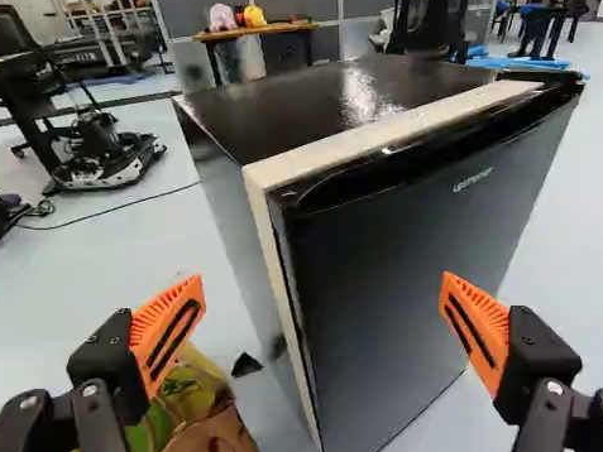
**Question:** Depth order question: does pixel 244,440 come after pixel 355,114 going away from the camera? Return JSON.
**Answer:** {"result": true}

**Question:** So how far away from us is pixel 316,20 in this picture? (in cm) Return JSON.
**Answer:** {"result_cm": 278}

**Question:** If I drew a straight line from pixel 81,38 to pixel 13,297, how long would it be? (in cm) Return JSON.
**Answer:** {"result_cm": 469}

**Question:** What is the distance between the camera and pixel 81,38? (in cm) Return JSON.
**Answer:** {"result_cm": 433}

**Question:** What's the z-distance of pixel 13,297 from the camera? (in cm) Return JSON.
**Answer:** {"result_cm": 127}

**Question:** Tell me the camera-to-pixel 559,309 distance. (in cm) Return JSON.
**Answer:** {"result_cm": 93}

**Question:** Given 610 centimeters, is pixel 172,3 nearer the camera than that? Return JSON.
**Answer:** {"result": true}

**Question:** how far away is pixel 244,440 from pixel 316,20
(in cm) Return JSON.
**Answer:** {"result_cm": 323}

